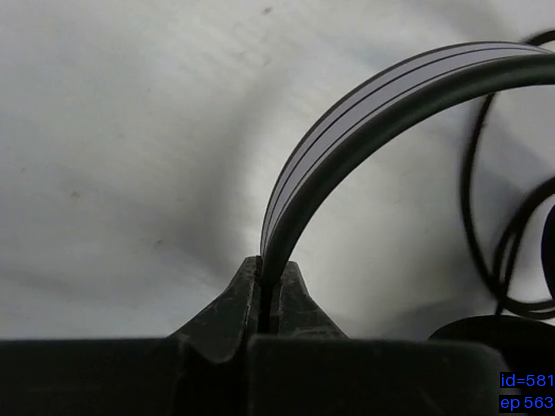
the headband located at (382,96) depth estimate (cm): 11
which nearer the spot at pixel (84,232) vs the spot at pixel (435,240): spot at pixel (84,232)
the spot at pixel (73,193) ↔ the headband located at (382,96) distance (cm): 11
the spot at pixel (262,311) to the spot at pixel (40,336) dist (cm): 10
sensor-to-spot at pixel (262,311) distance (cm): 10
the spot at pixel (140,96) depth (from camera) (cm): 14
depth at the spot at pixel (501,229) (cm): 22
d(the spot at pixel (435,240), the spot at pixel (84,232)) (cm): 16
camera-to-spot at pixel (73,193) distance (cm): 14
